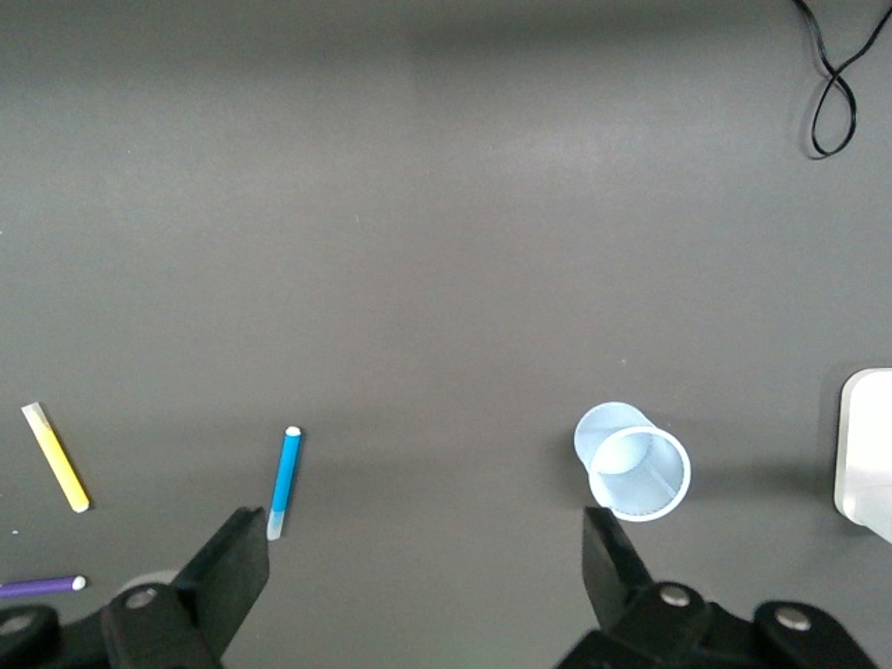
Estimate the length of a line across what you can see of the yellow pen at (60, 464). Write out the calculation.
Real span ≈ 13.2 cm
Edges: (29, 404), (84, 510)
Span in pixels = √((84 − 29)² + (510 − 404)²) = 119 px
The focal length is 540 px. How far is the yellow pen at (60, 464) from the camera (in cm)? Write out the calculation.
Depth = focal length × real span / span in pixels = 540 × 13.2 / 119 = 59.9 cm
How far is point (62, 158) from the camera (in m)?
0.540
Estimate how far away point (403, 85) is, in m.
0.518
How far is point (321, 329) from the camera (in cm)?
56.3
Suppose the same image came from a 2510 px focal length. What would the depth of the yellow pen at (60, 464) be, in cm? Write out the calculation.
Depth = focal length × real span / span in pixels = 2510 × 13.2 / 119 = 278.4 cm
